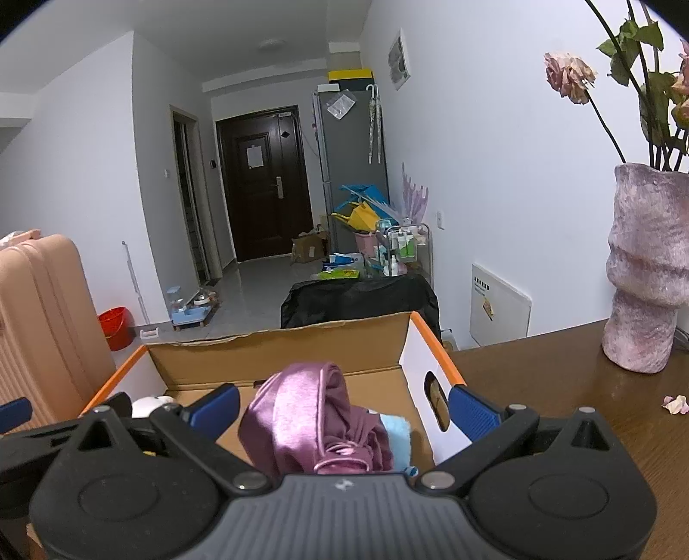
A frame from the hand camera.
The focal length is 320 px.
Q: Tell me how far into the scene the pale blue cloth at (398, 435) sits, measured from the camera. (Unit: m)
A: 0.23
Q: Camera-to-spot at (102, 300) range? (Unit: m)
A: 2.26
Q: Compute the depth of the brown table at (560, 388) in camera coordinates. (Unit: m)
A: 0.28
